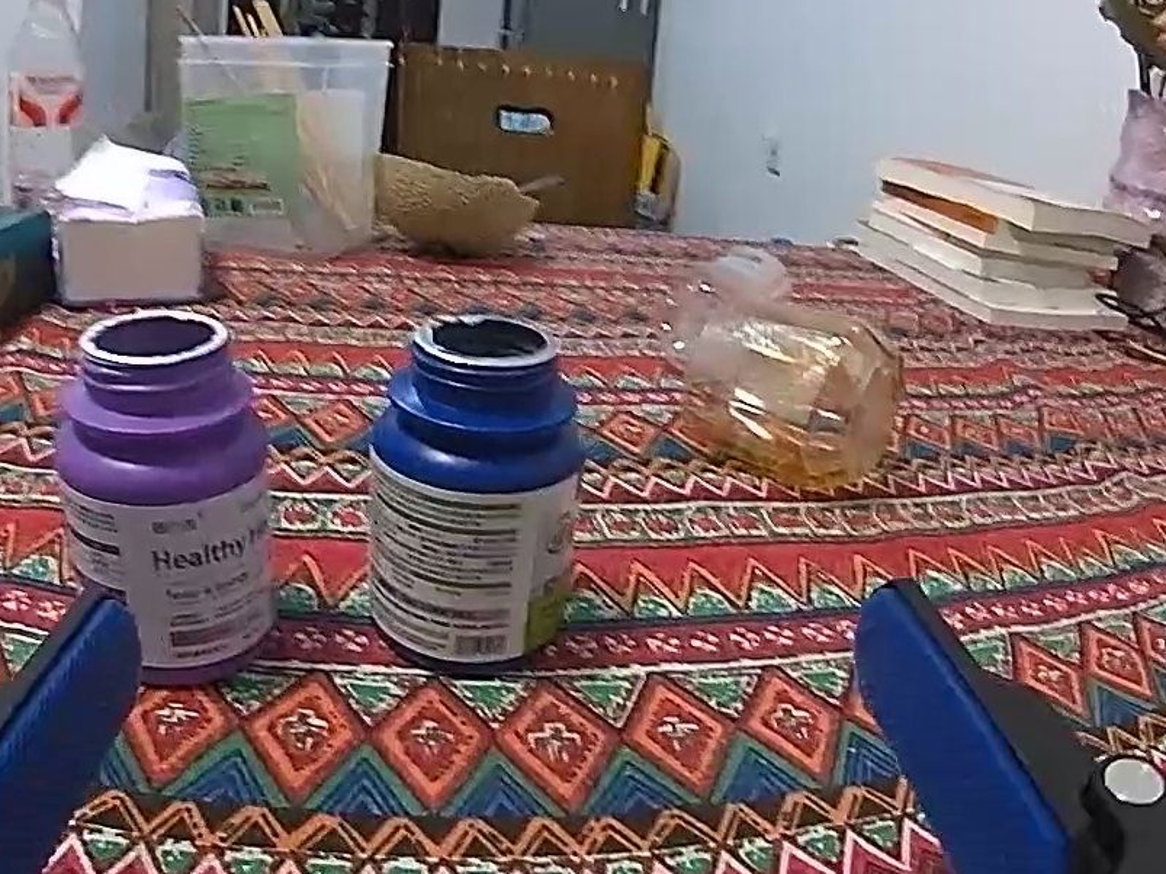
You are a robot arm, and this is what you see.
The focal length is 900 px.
If someone pokes the left side of the blue-lidded jar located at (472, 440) from the camera's perspective, does it slide closer or farther with respect to the purple bottle located at (157, 433)? Answer: farther
To tow the purple bottle located at (157, 433) closer to the centre of the photo, which side of it should the rope be tied to, left or right? Answer: right
